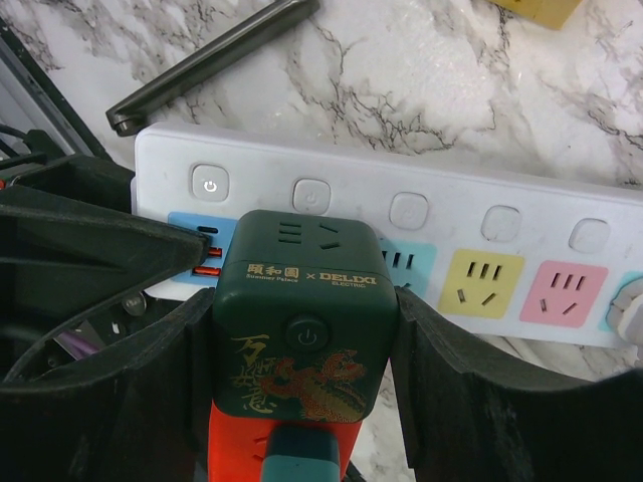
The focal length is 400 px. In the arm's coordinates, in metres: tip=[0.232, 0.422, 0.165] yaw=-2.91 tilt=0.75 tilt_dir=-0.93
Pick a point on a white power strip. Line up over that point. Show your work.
White power strip: at (525, 256)
Going straight down, the gripper lands at: (308, 295)
Gap right in the image ≈ 0.081 m
Gap up in the image ≈ 0.007 m
Image right, in the arm's axes = (cos(yaw), sin(yaw)) = (cos(-2.91), sin(-2.91)) = (-0.973, -0.230)
Image up, in the arm's axes = (-sin(yaw), cos(yaw)) = (0.230, -0.973)
Move = gap right · image right + gap up · image up = 0.081 · (-0.973, -0.230) + 0.007 · (0.230, -0.973) = (-0.077, -0.025) m
Target = tip + move = (0.232, 0.422) + (-0.077, -0.025) = (0.155, 0.397) m
Distance to move = √((-0.077)² + (-0.025)²) = 0.081 m
Lined up to begin with (within 0.02 m)? 0.081 ≥ 0.02, so no
